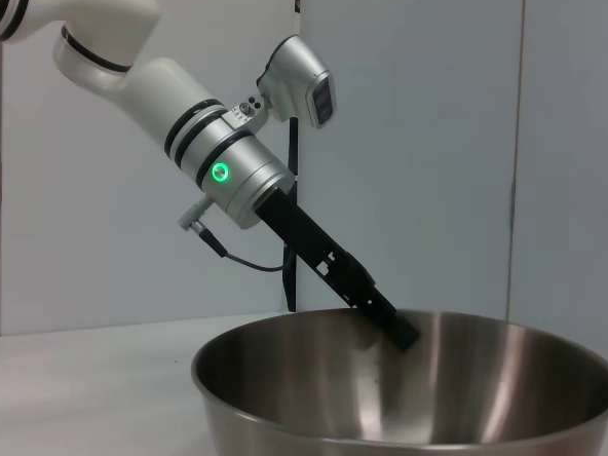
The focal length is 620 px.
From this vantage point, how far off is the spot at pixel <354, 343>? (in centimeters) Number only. 45.8
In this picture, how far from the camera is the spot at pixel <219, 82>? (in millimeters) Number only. 950
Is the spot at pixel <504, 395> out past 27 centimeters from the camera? yes
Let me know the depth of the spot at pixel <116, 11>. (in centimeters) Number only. 44.6
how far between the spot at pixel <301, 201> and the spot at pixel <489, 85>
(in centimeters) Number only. 38.9
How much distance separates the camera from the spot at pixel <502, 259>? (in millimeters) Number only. 685
